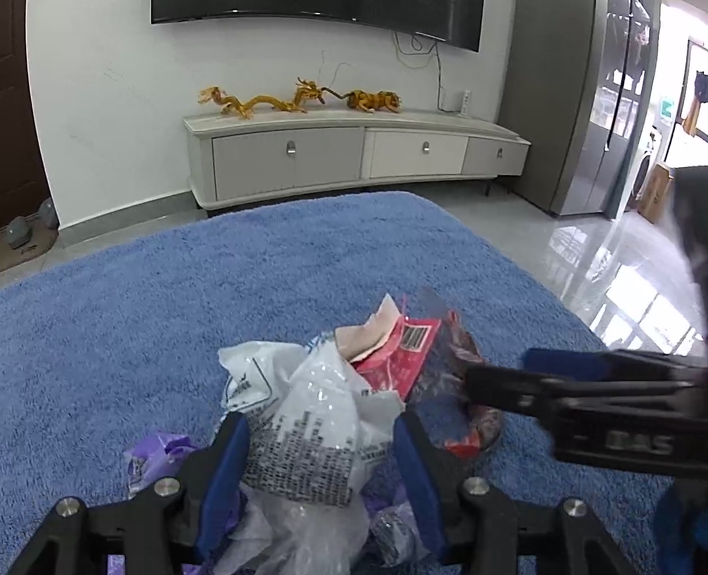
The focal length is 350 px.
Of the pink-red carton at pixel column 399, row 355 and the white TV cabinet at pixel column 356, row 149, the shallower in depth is the pink-red carton.
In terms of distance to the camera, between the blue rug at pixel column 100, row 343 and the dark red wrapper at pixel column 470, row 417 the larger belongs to the blue rug.
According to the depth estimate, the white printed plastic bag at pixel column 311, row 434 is 0.11 m from the camera.
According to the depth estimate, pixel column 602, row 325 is 1.09 m from the camera.
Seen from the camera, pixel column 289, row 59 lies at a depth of 1.18 m.
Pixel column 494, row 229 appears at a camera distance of 1.56 m.
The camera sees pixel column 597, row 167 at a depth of 1.75 m.
